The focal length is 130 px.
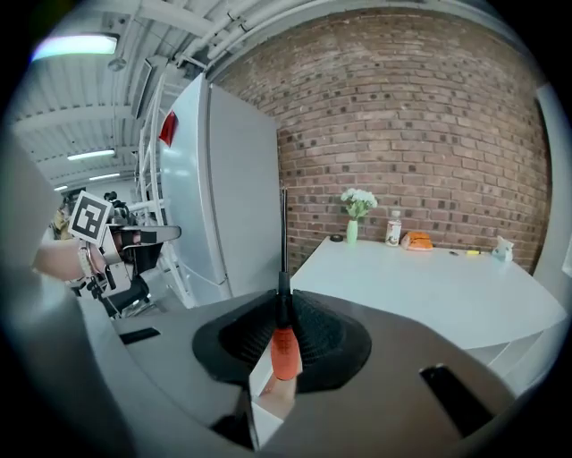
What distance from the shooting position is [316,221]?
856 millimetres

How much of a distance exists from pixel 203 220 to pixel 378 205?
32.47 inches

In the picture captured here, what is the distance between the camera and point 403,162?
527mm

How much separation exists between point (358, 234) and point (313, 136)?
0.651 meters

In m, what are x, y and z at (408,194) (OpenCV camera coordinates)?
(0.636, -0.167, 0.554)

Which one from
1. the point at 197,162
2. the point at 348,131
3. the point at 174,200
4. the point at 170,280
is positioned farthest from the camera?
the point at 170,280

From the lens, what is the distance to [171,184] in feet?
1.682

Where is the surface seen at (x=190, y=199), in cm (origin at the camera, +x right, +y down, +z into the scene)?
(-35.7, -10.0, 43.8)

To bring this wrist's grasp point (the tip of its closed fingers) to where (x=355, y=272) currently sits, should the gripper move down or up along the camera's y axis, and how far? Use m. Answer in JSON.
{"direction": "down", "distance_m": 0.110}

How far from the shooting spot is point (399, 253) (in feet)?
1.698

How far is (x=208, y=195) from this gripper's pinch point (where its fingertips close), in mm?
450

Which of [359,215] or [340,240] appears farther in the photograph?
[340,240]

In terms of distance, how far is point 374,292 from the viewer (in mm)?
333

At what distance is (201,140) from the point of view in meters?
0.370

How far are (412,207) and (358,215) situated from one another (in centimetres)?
31.3

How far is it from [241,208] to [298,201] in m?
0.420

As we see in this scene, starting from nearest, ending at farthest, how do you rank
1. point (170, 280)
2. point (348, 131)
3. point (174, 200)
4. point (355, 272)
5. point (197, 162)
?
point (197, 162) → point (355, 272) → point (174, 200) → point (348, 131) → point (170, 280)

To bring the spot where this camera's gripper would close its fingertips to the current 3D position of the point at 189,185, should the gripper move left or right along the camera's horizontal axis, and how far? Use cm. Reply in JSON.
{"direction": "left", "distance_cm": 34.6}

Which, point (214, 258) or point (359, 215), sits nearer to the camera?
point (214, 258)

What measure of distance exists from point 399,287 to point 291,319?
0.428 m

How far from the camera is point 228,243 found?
53.0 centimetres

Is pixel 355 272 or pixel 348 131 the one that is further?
pixel 348 131

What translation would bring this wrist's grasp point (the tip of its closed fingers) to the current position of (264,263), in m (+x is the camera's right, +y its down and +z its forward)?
(-0.123, 0.166, 0.680)

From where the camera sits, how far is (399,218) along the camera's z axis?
1.989 feet

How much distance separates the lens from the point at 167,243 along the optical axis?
2.317 ft

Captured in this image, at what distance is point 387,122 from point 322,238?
2.561 feet

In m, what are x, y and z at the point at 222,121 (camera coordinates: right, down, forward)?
(-0.254, -0.414, 0.422)
